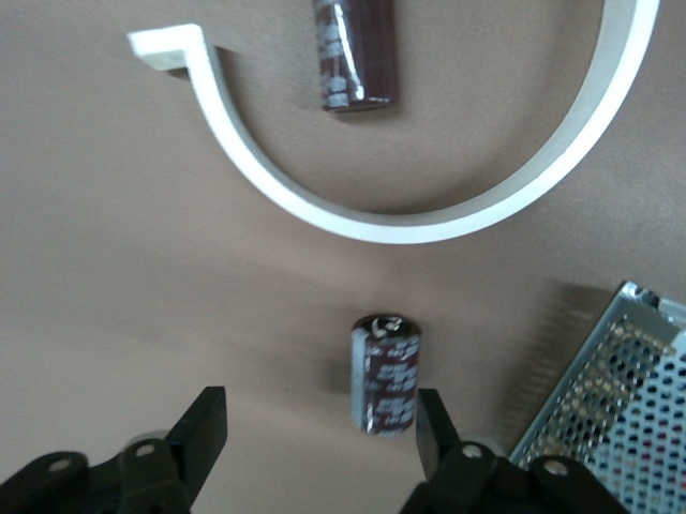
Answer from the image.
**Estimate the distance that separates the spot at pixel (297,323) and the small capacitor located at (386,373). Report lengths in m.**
0.05 m

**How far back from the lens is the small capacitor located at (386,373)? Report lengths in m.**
0.18 m

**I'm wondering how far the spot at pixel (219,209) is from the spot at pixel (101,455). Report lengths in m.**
0.16 m

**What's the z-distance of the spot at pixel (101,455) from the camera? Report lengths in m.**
0.23 m

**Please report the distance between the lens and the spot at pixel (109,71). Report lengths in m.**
0.17 m

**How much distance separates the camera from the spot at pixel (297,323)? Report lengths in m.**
0.20 m

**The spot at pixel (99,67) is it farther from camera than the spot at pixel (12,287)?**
Nope

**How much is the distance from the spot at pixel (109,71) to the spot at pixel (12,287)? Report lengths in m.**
0.12 m

